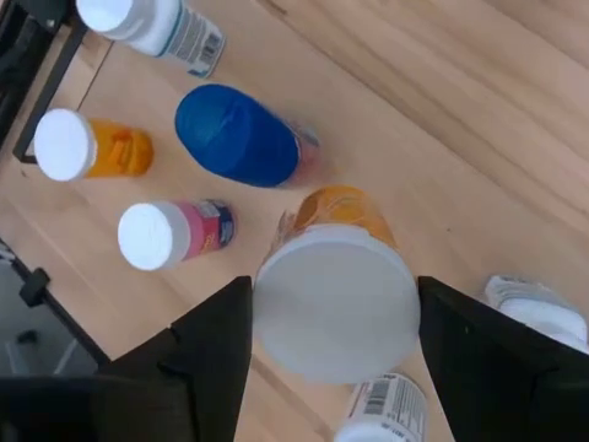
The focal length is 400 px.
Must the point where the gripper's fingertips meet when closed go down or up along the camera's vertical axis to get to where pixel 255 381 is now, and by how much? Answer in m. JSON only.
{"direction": "down", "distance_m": 0.168}

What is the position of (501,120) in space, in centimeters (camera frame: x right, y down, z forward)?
(18.9, -9.1, 36.0)

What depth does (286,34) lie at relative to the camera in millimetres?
265

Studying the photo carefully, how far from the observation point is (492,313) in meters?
0.08

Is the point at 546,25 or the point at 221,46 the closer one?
the point at 221,46

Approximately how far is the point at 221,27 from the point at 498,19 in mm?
251

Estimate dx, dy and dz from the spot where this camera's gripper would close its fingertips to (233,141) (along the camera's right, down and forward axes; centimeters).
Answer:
(-4.0, -5.6, 7.7)

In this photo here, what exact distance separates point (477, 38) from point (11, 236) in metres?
0.64

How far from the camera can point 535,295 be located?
193 mm

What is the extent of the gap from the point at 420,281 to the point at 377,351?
0.88 inches

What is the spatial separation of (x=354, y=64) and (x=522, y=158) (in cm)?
18.2

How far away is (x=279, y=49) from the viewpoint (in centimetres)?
26.7

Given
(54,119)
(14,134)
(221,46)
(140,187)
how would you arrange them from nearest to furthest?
1. (54,119)
2. (221,46)
3. (140,187)
4. (14,134)

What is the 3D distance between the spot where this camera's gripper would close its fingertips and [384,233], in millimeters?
22

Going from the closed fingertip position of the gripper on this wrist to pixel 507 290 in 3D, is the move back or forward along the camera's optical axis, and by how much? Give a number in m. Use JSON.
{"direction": "forward", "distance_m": 0.091}

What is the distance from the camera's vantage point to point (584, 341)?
0.528ft

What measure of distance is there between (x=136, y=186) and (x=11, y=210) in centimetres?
37.9

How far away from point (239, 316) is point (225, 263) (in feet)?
0.71

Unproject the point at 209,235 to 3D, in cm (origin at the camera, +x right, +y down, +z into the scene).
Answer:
(-5.4, 0.9, 25.5)

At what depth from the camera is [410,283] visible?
0.10 meters

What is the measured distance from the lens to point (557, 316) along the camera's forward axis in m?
0.17

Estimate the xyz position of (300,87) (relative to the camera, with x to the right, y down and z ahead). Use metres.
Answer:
(0.004, -0.088, 0.265)

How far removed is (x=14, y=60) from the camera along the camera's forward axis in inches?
19.95

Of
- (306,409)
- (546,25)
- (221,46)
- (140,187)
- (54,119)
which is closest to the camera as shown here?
(54,119)

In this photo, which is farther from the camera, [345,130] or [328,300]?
[345,130]

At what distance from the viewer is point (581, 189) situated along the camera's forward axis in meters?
0.34

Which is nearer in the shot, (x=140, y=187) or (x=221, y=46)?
(x=221, y=46)
